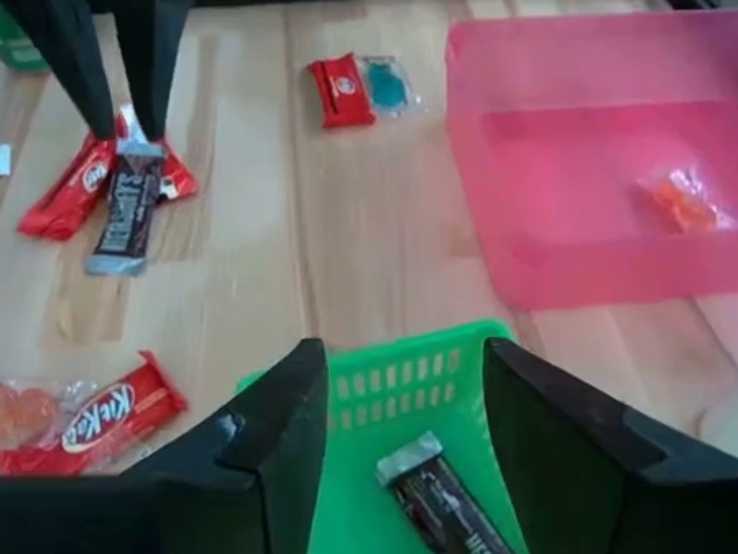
State how much farther from the camera the pink bin at <633, 166> is than the dark bar at <439, 497>. Roughly is fine. Approximately 0.14 m.
Along the camera's depth axis, how much farther is the green basket at <373, 392> than the spot at pixel <590, 461>? Roughly is fine. Approximately 0.16 m.
The spot at pixel <482, 161> vs the spot at pixel <612, 477>, which is nearer the lens? The spot at pixel <612, 477>.
Which one's nearer, the spot at pixel <607, 370> or the spot at pixel <155, 55>? The spot at pixel <155, 55>.
Estimate the camera's range to the spot at pixel <428, 196>. Roughly is fine. Approximately 0.34 m.
the depth at the spot at pixel <702, 395>? Roughly is fine. Approximately 0.27 m.
What is the distance between the dark bar at <439, 497> and the green basket at <373, 392>, measured point to point? Roughly is fine. Approximately 0.05 m.
